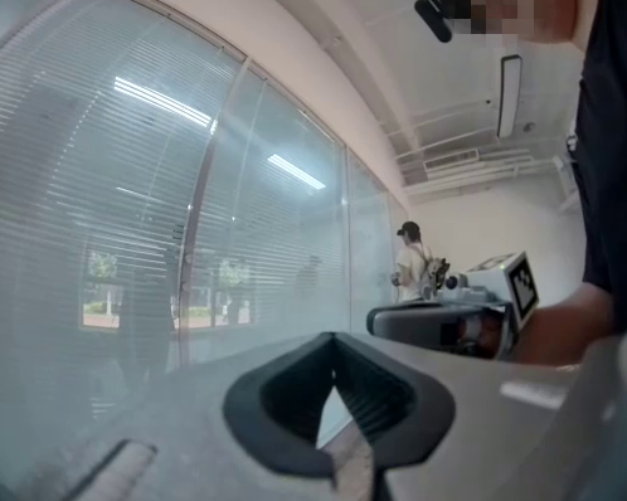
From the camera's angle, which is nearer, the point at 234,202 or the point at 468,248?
the point at 234,202

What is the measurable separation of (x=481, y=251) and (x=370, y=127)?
2.568 metres

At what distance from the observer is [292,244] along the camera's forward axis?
0.995 meters

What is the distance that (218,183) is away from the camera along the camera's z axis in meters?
0.704

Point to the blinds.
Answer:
[66,210]

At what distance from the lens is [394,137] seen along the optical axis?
265.3 cm

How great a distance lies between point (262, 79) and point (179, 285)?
1200 millimetres

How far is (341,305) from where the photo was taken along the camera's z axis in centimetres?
128.1

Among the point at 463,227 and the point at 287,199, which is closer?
the point at 287,199

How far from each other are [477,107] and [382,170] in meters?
1.718

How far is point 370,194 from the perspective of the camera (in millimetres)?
1881

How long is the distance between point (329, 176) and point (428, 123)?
2245 mm

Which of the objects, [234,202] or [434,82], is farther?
[434,82]

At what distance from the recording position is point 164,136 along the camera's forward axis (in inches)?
20.95

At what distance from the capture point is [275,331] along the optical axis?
84.6cm

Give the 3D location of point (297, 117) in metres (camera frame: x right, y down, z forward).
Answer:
(-0.113, -0.896, 1.116)

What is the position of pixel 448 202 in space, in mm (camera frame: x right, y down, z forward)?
(2431, -858, 2901)

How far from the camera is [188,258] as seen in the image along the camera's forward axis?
59.2 centimetres
